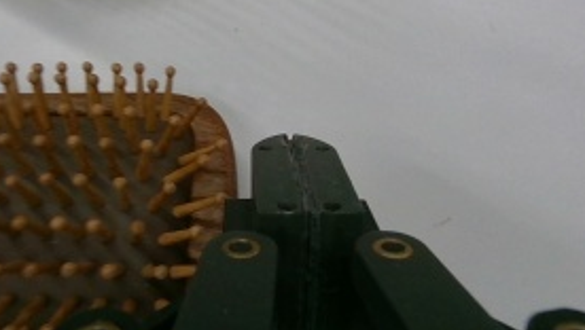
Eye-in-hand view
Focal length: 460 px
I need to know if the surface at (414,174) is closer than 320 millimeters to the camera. yes
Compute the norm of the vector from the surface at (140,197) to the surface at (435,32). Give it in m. ~0.127 meters
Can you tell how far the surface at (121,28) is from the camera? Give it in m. ~0.166 meters
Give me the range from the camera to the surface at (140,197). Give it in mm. ~97 millimeters
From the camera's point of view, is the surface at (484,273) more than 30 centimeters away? no
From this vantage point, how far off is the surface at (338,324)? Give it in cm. ~7.8 centimeters
